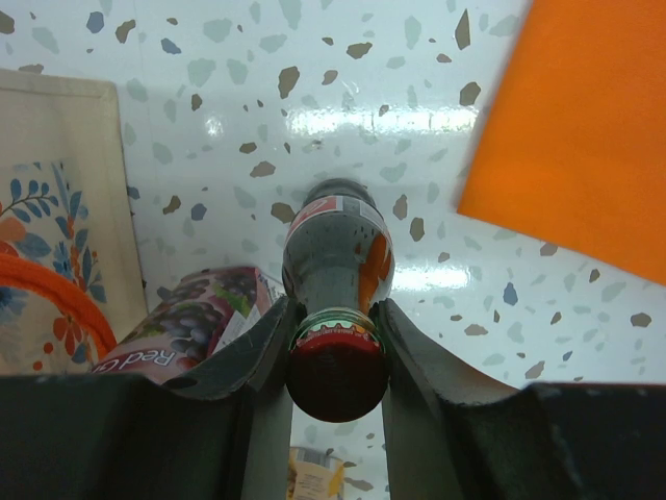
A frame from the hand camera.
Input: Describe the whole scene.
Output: A black gripper holds a dark bottle with a red cap above a white surface with grey and brown flecks. A packet with pictures of grapes lies to the left of the bottle, next to a cream fabric item with a floral print and orange trim. A plain orange sheet or cloth lies at the upper right.
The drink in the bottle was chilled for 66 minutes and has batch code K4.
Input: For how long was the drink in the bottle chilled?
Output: 66 minutes
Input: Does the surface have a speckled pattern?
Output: Yes, it does.
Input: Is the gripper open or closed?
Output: The gripper is closed around an object.
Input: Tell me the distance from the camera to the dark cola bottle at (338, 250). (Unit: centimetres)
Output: 17.0
